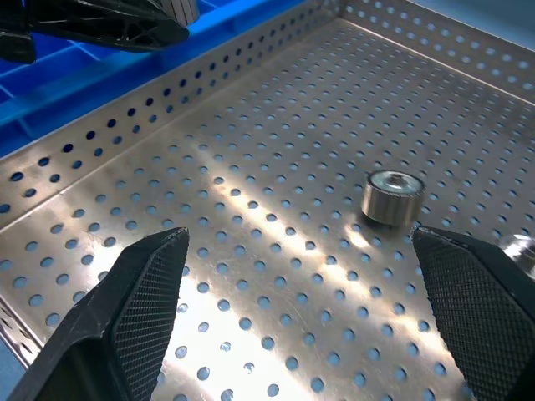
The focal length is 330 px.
For moving the gridded blue tray seen at (77, 88) to the metal roller, state the direction in the image: up or down.

down

In the camera view, which way is the metal roller from the gridded blue tray seen at (77, 88): left or right?

right

Assess: is the metal roller narrow enough for a finger spread of 8.7 centimeters?

yes

